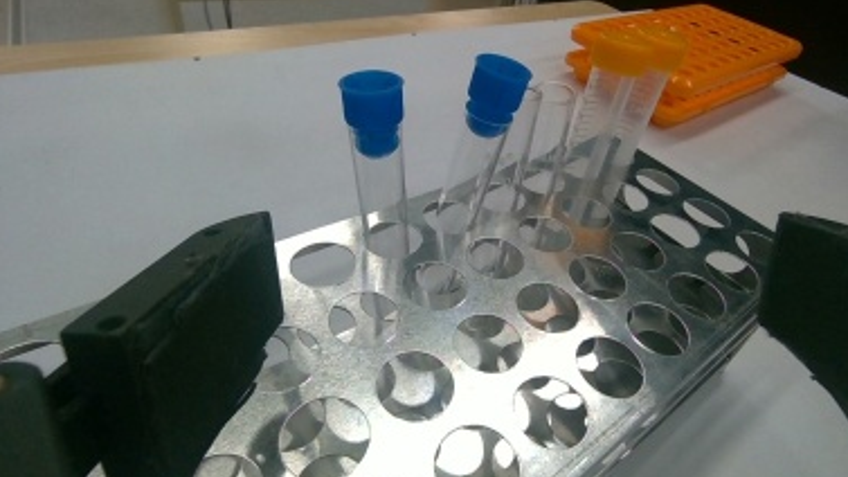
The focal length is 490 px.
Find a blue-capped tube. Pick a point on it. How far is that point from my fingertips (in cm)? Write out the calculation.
Where the fingertips would meet: at (511, 248), depth ≈ 11.2 cm
Blue-capped tube: at (374, 106), depth ≈ 12.0 cm
Forward = object depth - fingertip depth = 12.0 - 11.2 = 0.8 cm
Right of the fingertips ≈ -3.3 cm
Down from the fingertips ≈ -3.4 cm
Straight-line distance = √(forward² + right² + down²) = √(0.8² + (-3.3)² + (-3.4)²) = 4.8 cm
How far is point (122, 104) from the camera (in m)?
0.32
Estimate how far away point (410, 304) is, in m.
0.14
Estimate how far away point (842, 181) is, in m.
0.39
